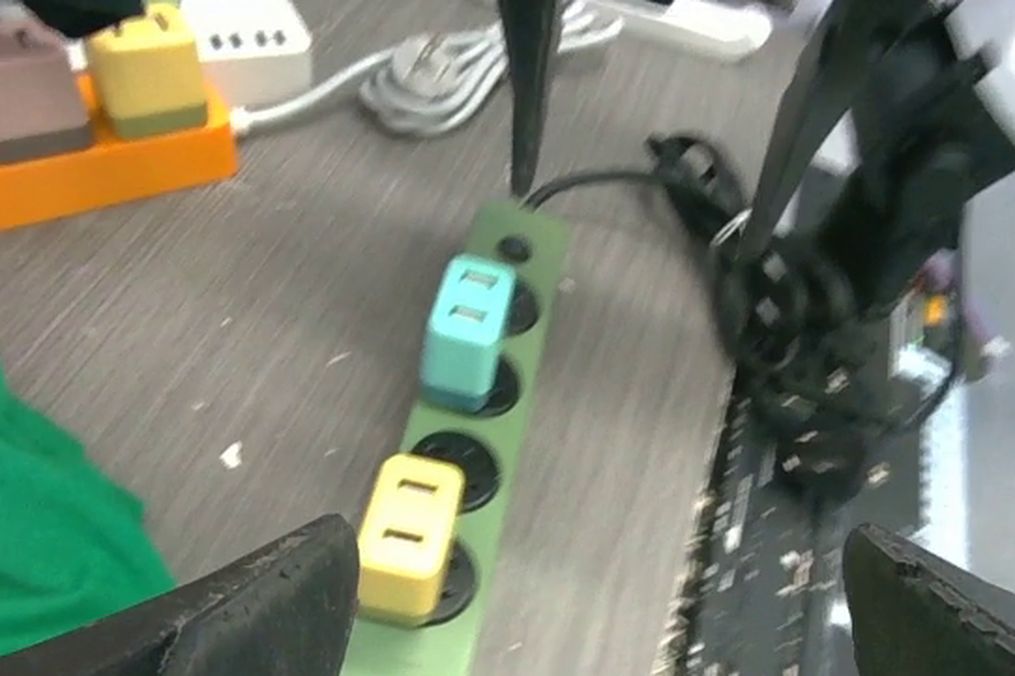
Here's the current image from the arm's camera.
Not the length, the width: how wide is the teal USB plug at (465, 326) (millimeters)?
26 mm.
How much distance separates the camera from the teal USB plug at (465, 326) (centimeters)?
29.0 cm.
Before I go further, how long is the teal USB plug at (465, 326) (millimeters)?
58 mm.
